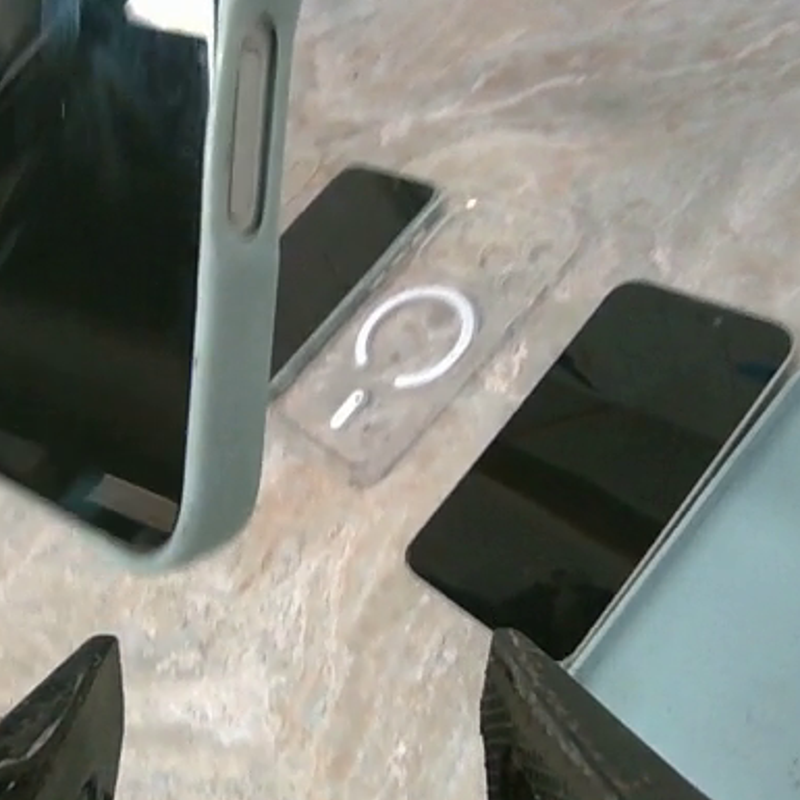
Horizontal move in the image needed to bring the black phone at pixel [370, 217] to the phone case at pixel [771, 657]: right.
versus the black phone at pixel [370, 217], the phone case at pixel [771, 657] in camera depth: closer
Sliding the phone case at pixel [771, 657] over to the black phone at pixel [370, 217] would move it in the image in this vertical direction: up.
